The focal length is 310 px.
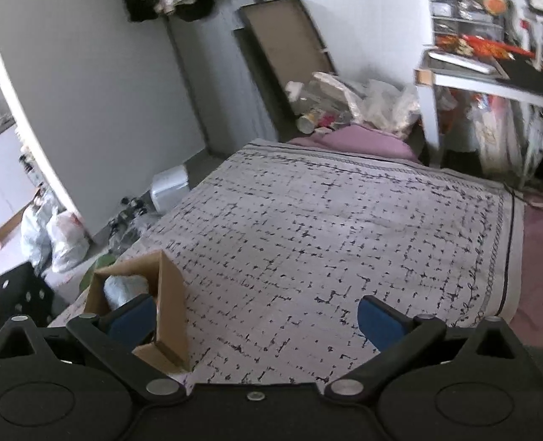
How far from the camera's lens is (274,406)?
0.169 feet

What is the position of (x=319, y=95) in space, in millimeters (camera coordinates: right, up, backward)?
(157, 403, -954)

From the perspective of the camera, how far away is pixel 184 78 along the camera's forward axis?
66.44 inches

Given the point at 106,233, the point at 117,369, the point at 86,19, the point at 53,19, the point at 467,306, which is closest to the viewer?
the point at 117,369

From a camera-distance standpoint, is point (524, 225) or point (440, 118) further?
point (440, 118)

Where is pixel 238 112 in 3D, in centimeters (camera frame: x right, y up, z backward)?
(-17.7, 58.7, -163.8)

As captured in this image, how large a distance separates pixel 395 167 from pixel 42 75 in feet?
4.82

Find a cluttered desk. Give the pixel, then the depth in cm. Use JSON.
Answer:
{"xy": [499, 70], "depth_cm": 49.4}

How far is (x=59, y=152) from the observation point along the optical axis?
1.22 m

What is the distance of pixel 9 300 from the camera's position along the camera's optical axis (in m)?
0.96

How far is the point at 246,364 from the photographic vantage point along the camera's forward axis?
1.361 feet

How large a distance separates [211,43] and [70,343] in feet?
5.43

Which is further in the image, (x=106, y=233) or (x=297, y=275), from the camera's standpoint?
(x=106, y=233)

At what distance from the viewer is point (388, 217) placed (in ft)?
1.88

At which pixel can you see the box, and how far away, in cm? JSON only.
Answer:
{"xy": [169, 302], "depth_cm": 45.3}

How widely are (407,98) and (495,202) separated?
16.00 inches

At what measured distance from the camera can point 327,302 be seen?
1.518ft

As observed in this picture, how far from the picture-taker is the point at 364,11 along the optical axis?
0.91 metres

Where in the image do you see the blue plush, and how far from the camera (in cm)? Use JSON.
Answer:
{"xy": [125, 287], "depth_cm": 46.8}

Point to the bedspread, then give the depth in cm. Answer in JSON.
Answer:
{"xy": [331, 238], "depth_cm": 57.1}

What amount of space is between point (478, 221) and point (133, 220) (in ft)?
4.52
